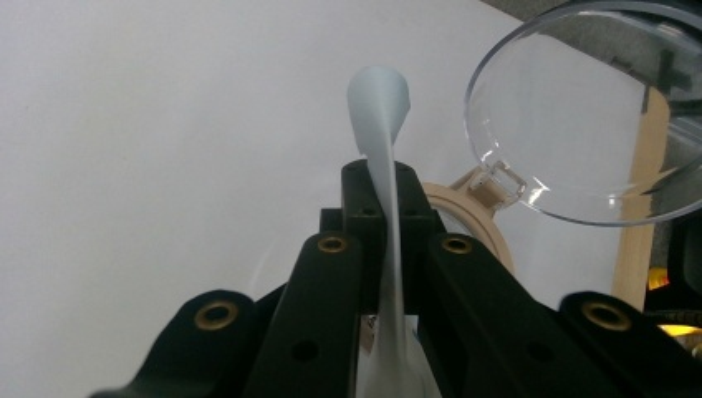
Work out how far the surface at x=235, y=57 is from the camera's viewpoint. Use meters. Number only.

0.27

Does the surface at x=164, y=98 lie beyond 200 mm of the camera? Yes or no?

Yes.

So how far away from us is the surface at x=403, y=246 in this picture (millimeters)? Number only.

88

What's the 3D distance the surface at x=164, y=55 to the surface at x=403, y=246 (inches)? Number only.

10

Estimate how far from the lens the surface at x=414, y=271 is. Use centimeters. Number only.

9

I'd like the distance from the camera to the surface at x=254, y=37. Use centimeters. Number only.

28

